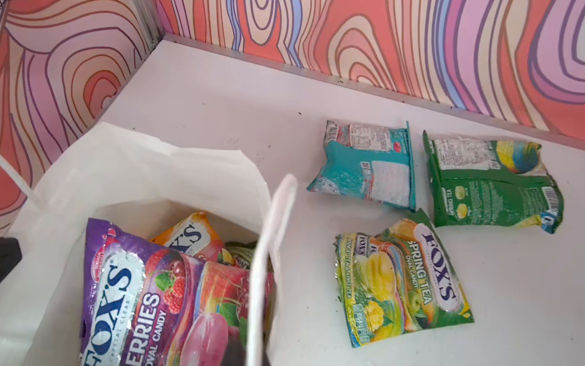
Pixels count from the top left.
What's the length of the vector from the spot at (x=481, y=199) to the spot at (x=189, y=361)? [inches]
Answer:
16.0in
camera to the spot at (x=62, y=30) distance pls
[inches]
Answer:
18.7in
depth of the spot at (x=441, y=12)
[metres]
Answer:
0.483m
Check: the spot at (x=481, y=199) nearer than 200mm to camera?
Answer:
No
